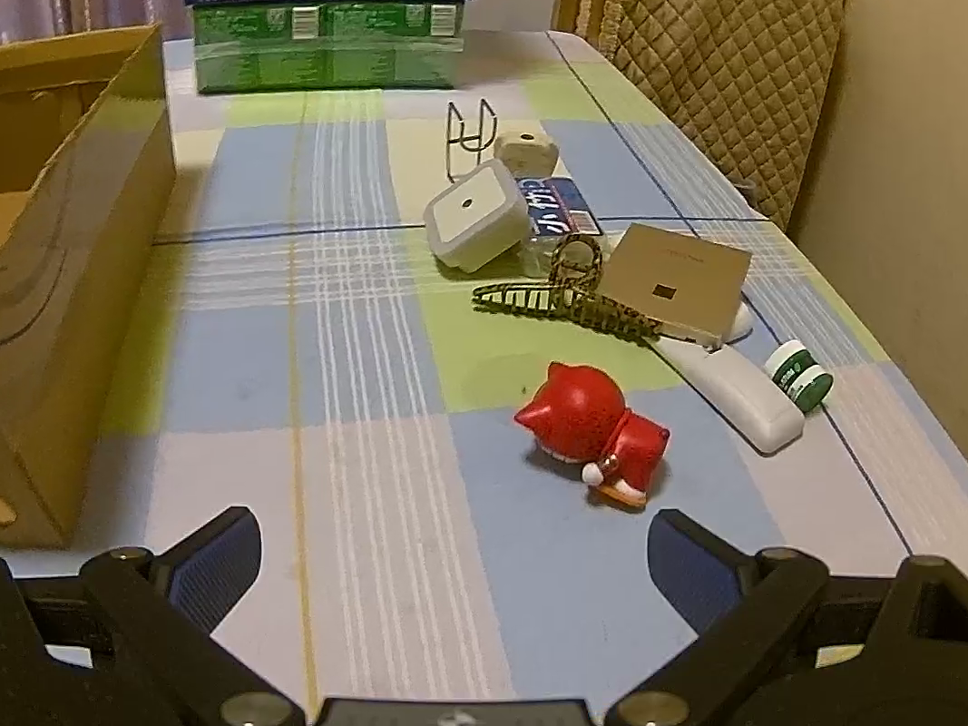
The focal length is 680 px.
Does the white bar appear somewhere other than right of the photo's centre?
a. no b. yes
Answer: a
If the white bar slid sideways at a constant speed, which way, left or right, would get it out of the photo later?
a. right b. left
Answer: b
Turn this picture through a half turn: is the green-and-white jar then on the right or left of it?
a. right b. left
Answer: b
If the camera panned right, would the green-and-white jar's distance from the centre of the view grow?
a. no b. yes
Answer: a
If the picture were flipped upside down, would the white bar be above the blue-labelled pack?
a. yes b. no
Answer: a
